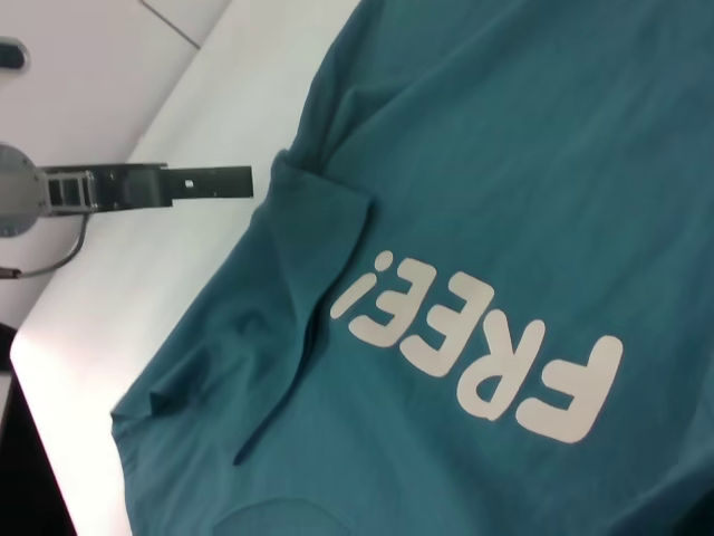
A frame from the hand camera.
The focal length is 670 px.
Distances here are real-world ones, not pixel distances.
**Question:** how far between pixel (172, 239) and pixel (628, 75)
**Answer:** 0.416 m

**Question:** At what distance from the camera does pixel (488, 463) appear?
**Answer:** 0.286 m

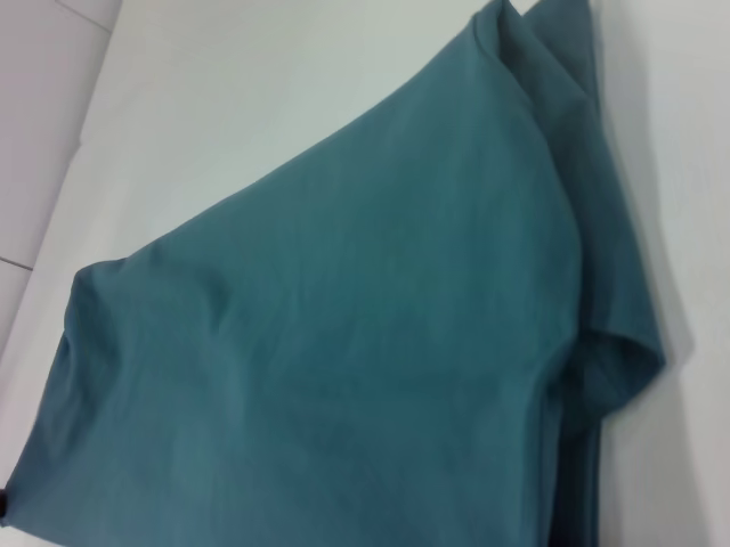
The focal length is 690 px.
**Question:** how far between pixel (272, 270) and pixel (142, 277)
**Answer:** 0.181 m

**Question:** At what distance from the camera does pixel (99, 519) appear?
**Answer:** 0.463 m

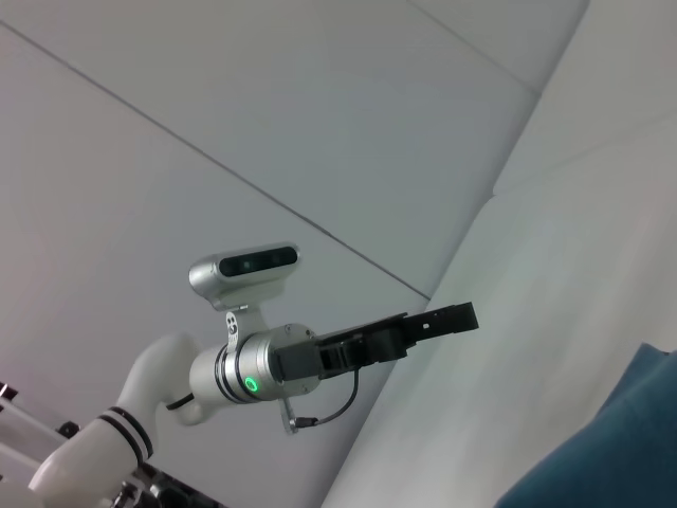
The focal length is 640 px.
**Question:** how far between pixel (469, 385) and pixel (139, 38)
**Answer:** 0.635 m

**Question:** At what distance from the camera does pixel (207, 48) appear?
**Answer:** 0.908 m

